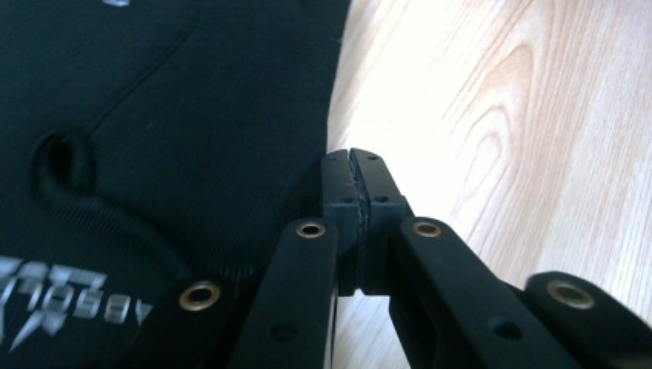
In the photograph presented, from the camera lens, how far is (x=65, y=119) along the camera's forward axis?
0.09 meters

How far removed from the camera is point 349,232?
8.4 centimetres

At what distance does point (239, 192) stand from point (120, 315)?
4.4 centimetres

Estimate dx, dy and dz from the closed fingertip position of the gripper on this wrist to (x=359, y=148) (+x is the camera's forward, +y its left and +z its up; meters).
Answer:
(0.010, -0.002, 0.020)

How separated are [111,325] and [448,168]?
4.71 inches

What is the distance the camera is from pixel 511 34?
0.508ft

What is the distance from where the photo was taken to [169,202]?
0.10 meters

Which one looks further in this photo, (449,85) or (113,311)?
(449,85)

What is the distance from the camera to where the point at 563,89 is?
151mm

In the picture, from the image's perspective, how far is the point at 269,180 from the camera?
10.2cm

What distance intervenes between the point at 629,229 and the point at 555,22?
0.334 ft

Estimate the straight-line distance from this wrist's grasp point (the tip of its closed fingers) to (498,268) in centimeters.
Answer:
6.0

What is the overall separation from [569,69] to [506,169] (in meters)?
0.07

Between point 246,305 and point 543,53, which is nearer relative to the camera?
point 246,305

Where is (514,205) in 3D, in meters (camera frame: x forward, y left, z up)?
(0.131, -0.075, -0.008)

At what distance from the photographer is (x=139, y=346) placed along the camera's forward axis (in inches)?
1.98

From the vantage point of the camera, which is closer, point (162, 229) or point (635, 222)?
point (162, 229)

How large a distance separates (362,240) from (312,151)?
0.119ft

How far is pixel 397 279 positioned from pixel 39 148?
10.2 centimetres

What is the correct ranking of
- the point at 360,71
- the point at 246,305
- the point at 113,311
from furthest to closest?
the point at 360,71 > the point at 113,311 > the point at 246,305

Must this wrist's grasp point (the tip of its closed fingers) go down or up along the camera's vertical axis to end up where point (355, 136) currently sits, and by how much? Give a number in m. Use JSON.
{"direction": "up", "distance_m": 0.025}

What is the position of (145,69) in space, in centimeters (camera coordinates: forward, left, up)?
(10.3, 5.6, 3.5)

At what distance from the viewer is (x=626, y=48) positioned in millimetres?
165

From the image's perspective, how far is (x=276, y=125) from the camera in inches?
4.23

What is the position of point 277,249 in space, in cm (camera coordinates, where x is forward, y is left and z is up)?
(7.0, 1.0, -1.4)

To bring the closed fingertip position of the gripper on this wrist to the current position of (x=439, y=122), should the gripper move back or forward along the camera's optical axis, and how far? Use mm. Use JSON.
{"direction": "forward", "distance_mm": 22}

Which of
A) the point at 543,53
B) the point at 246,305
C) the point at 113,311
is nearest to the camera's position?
the point at 246,305
